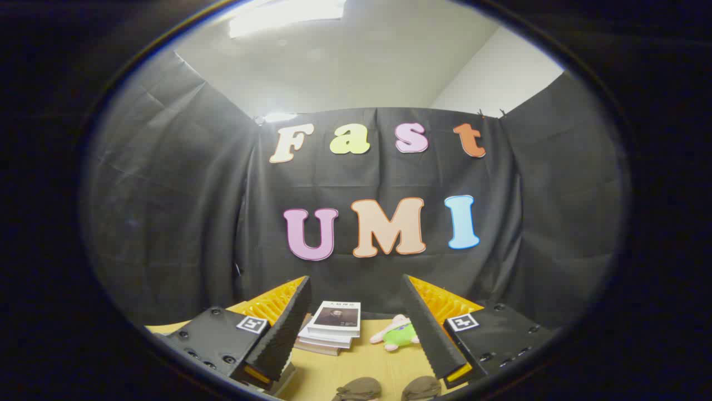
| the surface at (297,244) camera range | 96.4 centimetres |
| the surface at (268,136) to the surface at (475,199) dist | 152.6 centimetres |
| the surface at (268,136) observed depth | 122.0 centimetres |
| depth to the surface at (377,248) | 89.9 centimetres |
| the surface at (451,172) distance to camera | 93.1 centimetres |
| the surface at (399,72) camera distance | 155.0 centimetres |
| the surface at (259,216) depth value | 102.2 centimetres |
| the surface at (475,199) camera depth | 86.4 centimetres |
